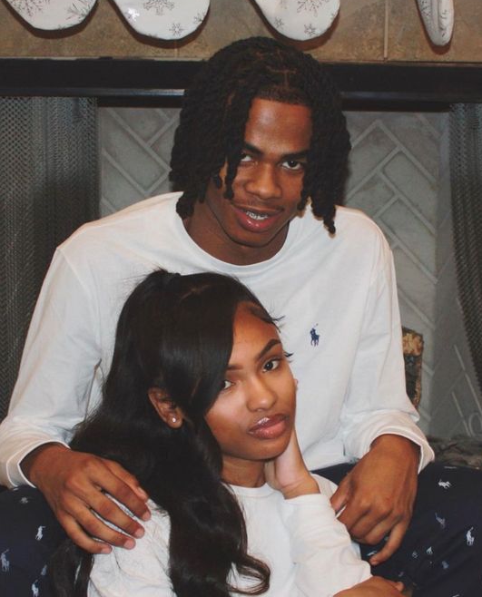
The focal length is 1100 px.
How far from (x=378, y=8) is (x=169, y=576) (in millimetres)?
1184

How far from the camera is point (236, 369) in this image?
1230 millimetres

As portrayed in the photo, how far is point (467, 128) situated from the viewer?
6.79 ft

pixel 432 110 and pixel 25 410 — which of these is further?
pixel 432 110

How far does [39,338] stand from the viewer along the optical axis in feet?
4.73

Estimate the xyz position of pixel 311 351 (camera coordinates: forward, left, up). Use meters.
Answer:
(1.51, -0.10, -0.07)

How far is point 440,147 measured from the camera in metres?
2.29

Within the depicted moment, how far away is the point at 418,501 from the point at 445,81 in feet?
2.83

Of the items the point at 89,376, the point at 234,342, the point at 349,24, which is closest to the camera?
the point at 234,342

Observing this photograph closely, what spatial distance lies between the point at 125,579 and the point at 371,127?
1359 millimetres

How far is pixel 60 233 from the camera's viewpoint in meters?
2.04

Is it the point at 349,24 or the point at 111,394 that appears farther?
the point at 349,24

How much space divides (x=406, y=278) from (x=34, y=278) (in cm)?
80

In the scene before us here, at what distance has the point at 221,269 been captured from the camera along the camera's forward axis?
1494mm

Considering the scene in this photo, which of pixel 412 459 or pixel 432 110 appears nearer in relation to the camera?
pixel 412 459

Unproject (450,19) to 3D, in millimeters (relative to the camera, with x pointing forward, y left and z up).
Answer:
(1839, -348, 462)

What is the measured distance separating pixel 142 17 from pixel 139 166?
0.47 m

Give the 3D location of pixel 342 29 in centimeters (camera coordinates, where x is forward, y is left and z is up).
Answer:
(198, -18, 48)

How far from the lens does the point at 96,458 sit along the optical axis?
1.25 metres

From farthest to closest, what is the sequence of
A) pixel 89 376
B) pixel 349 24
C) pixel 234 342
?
pixel 349 24 → pixel 89 376 → pixel 234 342

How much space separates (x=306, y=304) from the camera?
151cm

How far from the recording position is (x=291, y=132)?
1382 mm

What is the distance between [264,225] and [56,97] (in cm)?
74
